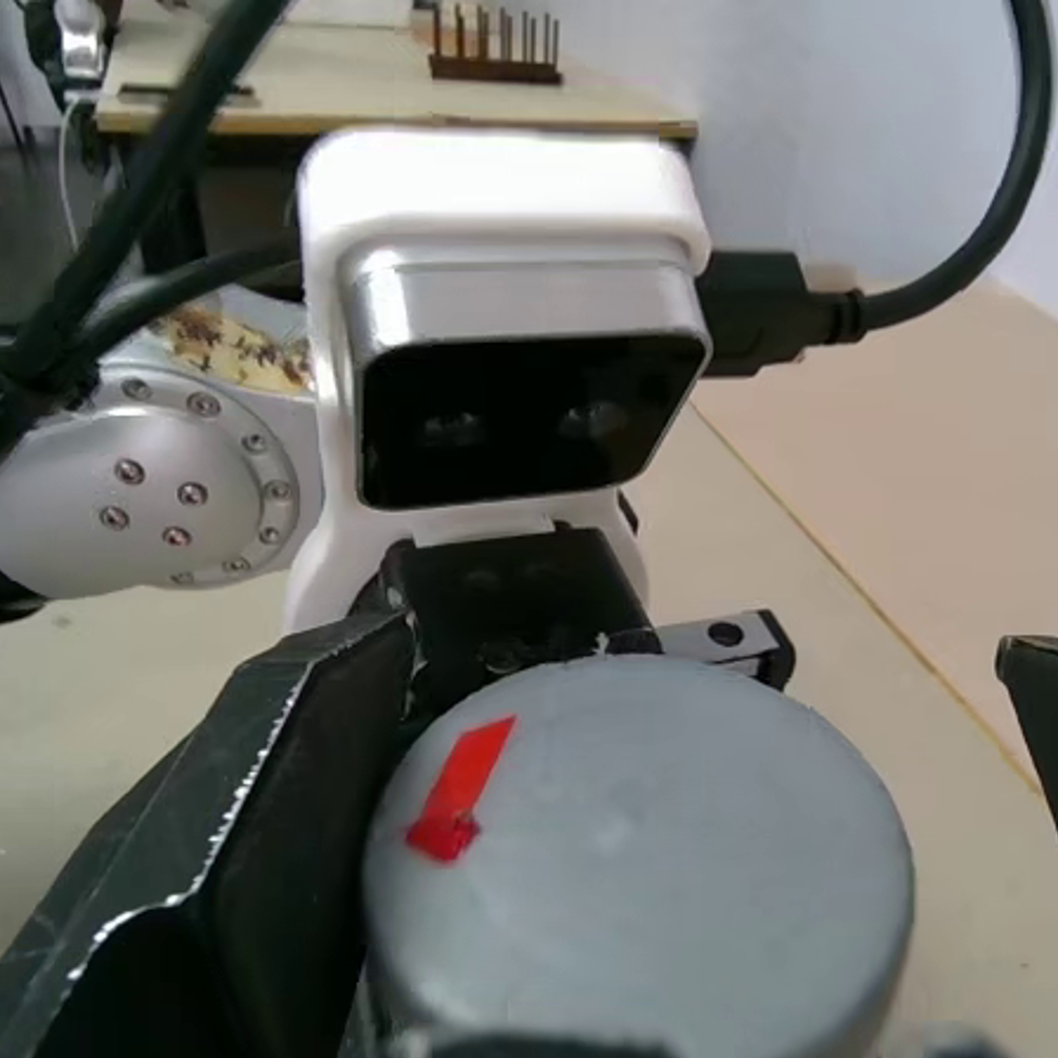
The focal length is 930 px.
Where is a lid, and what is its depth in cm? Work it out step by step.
Location: (641, 832)
Endpoints: (375, 811), (912, 923)
Span in the image = sqrt((912 - 375)**2 + (923 - 811)**2) = 549 px
Real span ~ 4.7 cm
Distance = focal length * real span / span in the image = 930 * 4.7 / 549 = 8.0 cm
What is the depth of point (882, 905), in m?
0.079
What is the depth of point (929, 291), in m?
0.149
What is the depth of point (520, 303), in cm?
10.8
